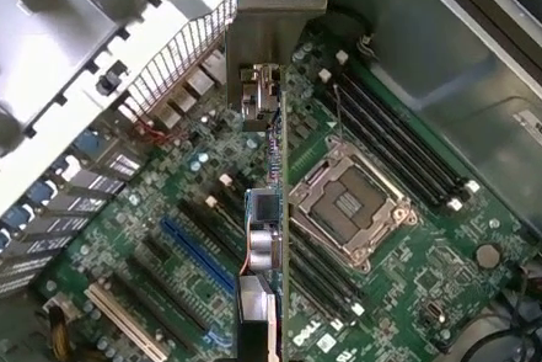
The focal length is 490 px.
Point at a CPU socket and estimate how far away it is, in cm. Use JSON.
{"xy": [349, 207], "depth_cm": 39.9}
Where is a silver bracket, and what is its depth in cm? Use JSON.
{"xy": [275, 5], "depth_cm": 12.8}
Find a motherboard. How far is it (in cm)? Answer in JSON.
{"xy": [403, 245], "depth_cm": 40.1}
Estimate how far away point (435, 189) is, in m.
0.396
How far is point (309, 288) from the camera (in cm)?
40.0
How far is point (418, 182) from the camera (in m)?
0.398
